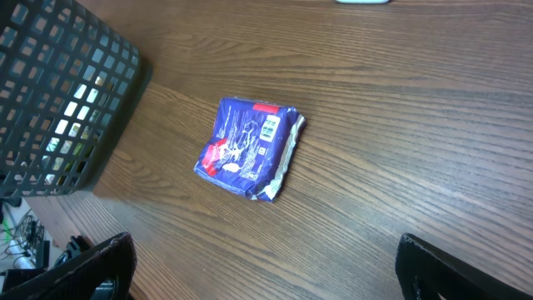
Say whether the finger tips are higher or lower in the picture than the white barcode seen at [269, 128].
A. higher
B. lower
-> B
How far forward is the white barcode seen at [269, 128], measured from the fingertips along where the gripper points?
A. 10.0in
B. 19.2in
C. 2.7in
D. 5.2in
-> A
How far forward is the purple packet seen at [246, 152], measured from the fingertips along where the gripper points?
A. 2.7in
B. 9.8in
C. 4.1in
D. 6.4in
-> B
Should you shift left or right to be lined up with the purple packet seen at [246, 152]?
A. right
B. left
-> B
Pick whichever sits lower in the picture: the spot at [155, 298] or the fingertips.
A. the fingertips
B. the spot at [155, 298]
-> B
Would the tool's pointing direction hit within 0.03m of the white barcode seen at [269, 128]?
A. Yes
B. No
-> B
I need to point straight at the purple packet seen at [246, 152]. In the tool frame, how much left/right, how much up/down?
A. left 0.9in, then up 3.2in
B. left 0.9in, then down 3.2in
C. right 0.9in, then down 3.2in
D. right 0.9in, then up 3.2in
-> B
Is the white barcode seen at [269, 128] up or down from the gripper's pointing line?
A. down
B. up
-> A
